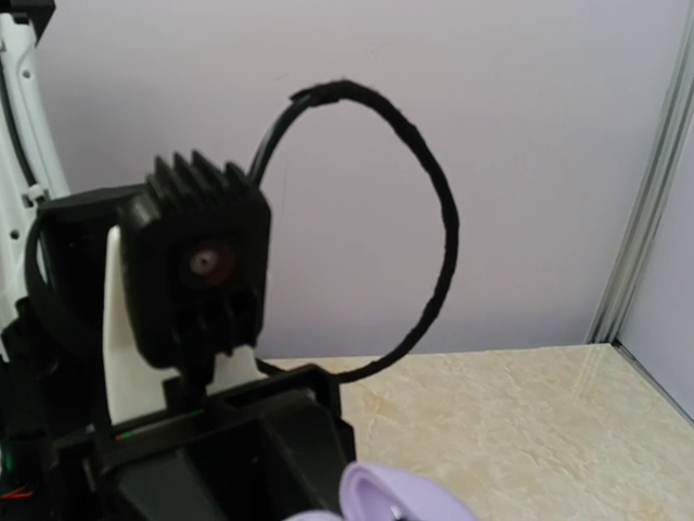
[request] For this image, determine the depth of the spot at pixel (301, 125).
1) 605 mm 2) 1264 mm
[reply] 1) 605 mm
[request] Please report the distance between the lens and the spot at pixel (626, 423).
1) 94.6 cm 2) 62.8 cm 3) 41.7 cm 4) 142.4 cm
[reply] 2) 62.8 cm
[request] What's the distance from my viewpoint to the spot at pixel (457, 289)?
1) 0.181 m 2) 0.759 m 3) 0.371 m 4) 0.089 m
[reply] 2) 0.759 m
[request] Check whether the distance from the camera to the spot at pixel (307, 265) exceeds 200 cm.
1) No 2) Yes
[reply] 1) No
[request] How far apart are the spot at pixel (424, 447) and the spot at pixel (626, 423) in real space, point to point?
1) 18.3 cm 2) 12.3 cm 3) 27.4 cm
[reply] 3) 27.4 cm
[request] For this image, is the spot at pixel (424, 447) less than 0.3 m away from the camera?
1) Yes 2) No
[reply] 2) No
